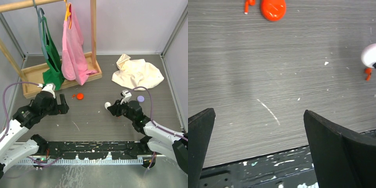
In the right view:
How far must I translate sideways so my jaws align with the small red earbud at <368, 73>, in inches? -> right 10.8 in
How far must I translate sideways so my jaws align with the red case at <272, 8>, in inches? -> right 0.9 in
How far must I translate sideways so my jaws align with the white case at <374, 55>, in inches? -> right 8.6 in
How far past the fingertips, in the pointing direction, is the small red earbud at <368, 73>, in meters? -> 0.205 m
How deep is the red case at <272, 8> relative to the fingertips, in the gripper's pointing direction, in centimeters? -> 22.2 cm
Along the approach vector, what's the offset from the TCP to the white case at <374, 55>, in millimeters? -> 160 mm
